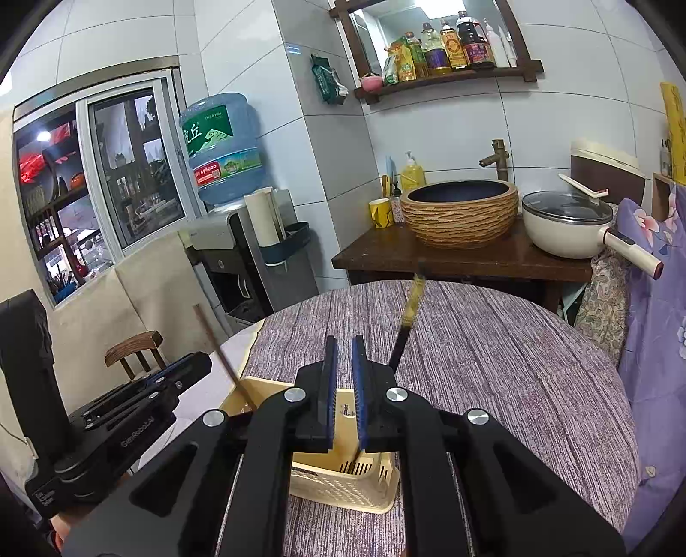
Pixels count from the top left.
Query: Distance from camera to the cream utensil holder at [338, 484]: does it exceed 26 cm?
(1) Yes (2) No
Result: (2)
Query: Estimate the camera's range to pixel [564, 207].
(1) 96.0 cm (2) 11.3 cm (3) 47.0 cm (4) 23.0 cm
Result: (3)
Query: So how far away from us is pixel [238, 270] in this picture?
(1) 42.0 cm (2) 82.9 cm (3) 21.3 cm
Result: (2)
